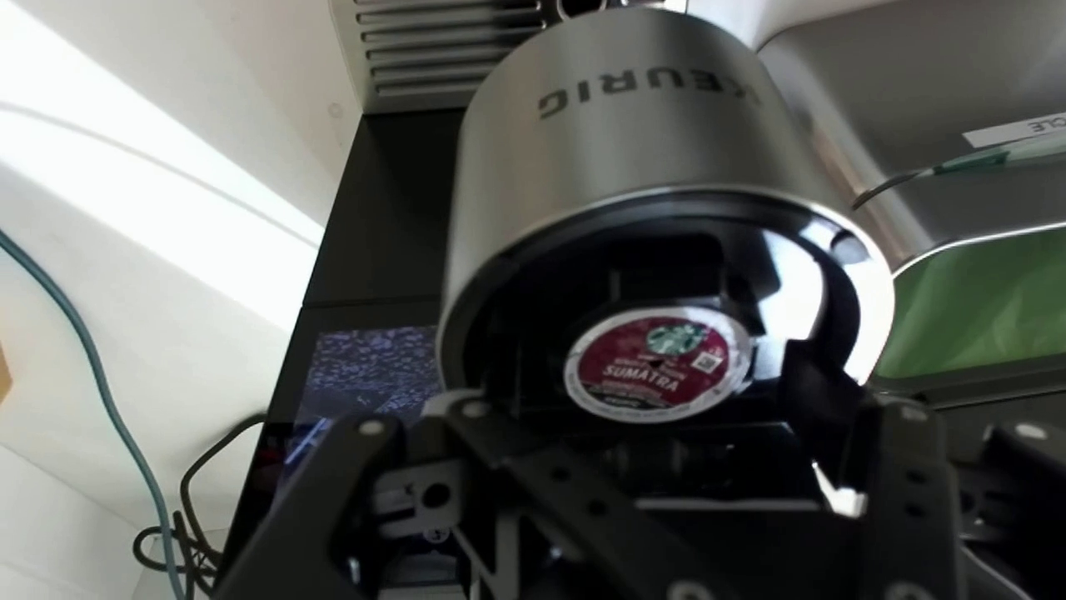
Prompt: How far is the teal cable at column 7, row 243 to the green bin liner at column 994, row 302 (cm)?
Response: 69.7

